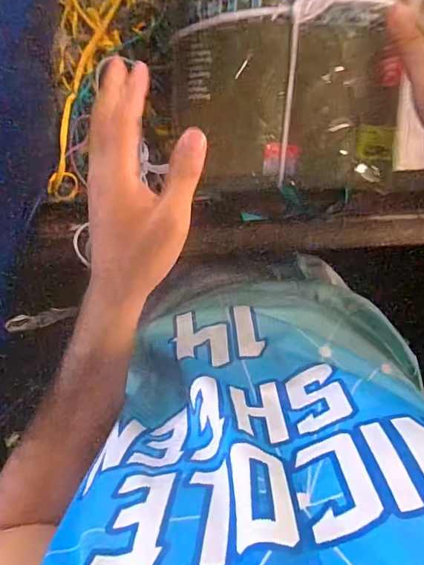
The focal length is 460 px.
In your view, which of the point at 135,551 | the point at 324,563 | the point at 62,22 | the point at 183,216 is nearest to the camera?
the point at 324,563

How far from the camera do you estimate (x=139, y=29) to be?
19.19 inches

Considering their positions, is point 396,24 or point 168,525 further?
point 396,24

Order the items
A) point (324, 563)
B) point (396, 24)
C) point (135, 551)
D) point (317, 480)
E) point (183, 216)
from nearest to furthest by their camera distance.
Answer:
1. point (324, 563)
2. point (135, 551)
3. point (317, 480)
4. point (183, 216)
5. point (396, 24)

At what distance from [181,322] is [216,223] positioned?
164 mm

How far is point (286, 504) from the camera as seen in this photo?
0.802 feet

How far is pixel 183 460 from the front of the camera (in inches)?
11.61

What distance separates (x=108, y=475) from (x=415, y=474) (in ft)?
0.592

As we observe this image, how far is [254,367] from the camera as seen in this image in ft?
1.217

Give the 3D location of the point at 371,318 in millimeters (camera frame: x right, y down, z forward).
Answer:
(175, 39, 512)

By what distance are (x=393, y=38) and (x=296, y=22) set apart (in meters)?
0.078

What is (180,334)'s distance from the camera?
426mm

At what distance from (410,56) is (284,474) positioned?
0.320m

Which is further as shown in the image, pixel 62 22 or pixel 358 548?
pixel 62 22

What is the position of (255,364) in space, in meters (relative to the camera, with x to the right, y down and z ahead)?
(0.034, 0.066, 0.375)

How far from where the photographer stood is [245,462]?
26.2cm

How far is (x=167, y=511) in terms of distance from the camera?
0.826 feet

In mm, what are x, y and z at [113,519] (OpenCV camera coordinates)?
(-55, 131, 255)

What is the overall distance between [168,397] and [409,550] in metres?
0.210

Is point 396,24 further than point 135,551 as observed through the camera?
Yes

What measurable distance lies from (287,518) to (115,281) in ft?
0.589

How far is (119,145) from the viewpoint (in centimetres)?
31.1

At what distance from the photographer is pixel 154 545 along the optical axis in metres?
0.234
